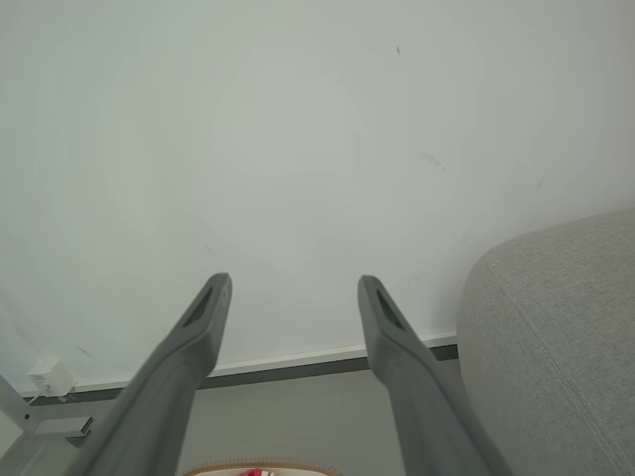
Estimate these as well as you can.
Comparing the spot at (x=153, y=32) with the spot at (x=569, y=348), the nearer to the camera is the spot at (x=569, y=348).
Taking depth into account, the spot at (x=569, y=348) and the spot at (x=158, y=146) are 62.3cm apart.
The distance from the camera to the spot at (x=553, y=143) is 51.3cm.
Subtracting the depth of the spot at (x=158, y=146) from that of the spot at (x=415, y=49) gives -7.8cm.
